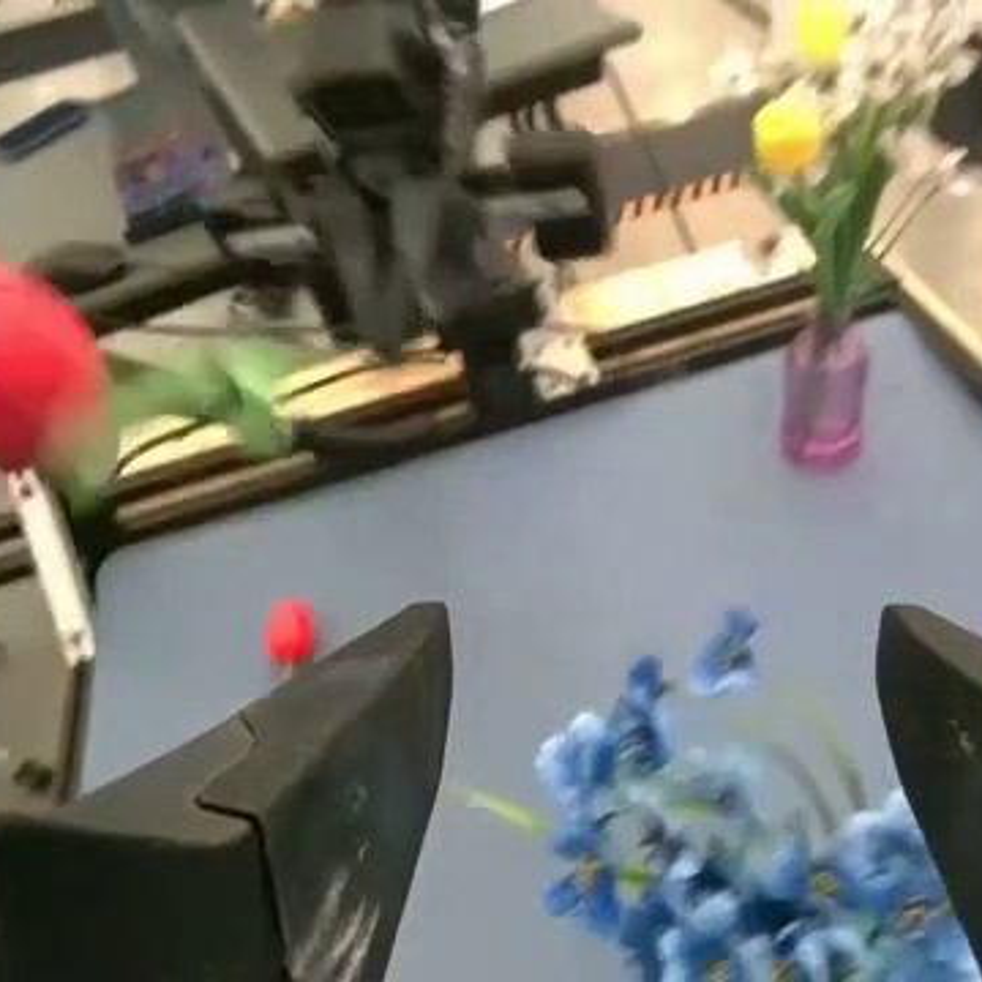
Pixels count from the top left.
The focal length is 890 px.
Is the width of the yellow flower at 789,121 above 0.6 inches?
Yes.
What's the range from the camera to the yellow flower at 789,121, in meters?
Its depth is about 0.455 meters.
